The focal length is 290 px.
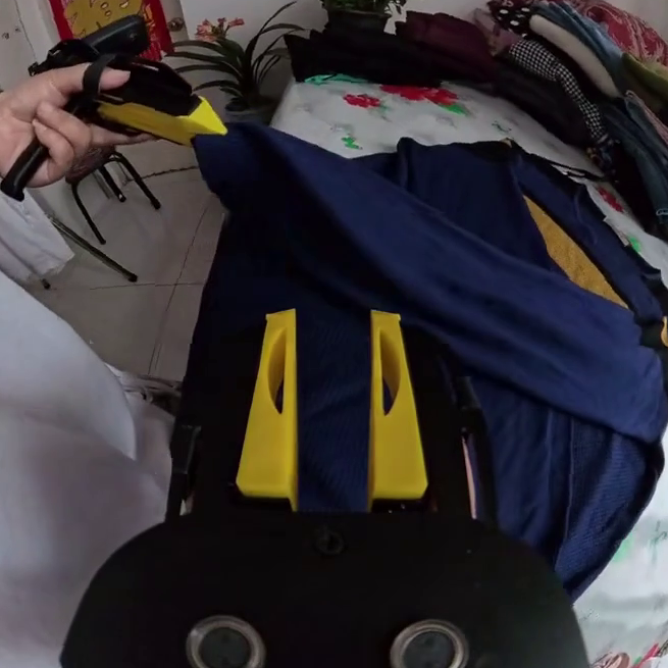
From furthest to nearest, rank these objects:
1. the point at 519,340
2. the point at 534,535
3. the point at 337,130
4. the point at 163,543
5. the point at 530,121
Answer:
the point at 530,121 > the point at 337,130 > the point at 519,340 > the point at 534,535 > the point at 163,543

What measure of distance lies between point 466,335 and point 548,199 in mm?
431

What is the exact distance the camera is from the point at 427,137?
534 mm

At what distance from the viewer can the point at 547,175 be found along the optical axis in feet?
1.636

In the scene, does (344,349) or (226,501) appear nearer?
(226,501)

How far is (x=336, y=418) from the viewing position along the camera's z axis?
10.23 inches

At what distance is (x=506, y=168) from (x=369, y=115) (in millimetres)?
342

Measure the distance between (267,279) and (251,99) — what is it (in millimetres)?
1616

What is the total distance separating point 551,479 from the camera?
236 mm

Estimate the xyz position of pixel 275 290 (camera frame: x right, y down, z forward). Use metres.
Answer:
(-0.066, -0.050, 0.320)

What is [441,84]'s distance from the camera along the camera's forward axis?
73.1 centimetres

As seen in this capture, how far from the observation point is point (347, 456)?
0.243 m

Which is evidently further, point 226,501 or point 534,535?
point 534,535

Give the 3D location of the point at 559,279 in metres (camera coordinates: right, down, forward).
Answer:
(0.331, -0.075, 0.342)

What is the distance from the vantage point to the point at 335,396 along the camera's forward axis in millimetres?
270

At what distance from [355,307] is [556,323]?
265 mm

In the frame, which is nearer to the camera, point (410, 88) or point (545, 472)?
point (545, 472)

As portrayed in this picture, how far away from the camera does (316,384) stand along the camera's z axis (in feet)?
0.899

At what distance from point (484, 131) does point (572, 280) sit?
0.495 m

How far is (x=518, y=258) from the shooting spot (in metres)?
0.367

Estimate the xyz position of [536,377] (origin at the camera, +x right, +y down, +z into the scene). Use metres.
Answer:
(0.234, 0.052, 0.282)

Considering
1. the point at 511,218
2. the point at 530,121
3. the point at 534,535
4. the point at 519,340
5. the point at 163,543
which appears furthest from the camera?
the point at 530,121

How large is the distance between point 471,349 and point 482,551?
0.920 ft
